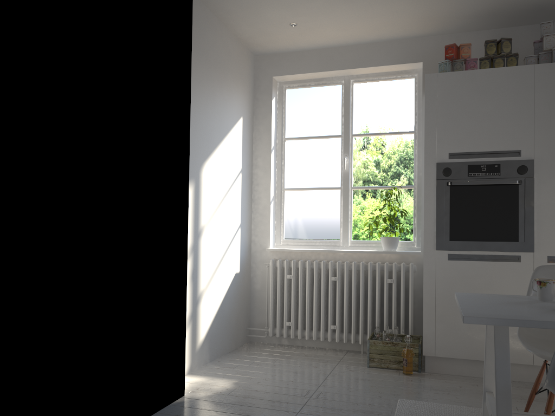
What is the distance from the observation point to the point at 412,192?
12.3 m

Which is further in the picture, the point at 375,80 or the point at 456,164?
the point at 375,80

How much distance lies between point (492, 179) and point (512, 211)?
248 mm

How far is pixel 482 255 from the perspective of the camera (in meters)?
3.23

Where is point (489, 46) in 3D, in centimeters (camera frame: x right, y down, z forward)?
(146, -125, 332)

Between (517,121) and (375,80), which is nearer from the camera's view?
(517,121)

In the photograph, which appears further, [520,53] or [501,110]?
[520,53]

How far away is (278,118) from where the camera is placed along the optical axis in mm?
4427

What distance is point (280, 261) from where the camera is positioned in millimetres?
4063

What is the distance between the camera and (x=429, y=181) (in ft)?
11.0

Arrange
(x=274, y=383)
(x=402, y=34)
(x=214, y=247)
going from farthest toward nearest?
(x=402, y=34)
(x=214, y=247)
(x=274, y=383)

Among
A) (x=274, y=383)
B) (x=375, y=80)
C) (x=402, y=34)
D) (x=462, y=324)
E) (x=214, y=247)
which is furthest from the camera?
(x=375, y=80)

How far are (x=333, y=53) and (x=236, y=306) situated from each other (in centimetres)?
230

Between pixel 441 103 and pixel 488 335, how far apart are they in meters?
1.83

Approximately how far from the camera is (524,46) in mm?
3658

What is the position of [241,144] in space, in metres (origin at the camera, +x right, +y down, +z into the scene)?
(-0.31, -0.70, 4.08)

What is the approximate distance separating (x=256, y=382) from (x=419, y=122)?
98.1 inches

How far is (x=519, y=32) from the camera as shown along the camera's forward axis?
3.67 m

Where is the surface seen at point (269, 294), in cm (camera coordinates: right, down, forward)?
(-7, 60, 424)

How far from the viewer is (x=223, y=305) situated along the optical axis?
3.75 metres

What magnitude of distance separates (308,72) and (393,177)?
28.1 ft

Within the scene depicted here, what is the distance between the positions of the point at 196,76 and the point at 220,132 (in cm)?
51

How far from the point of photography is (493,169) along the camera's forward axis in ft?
10.6
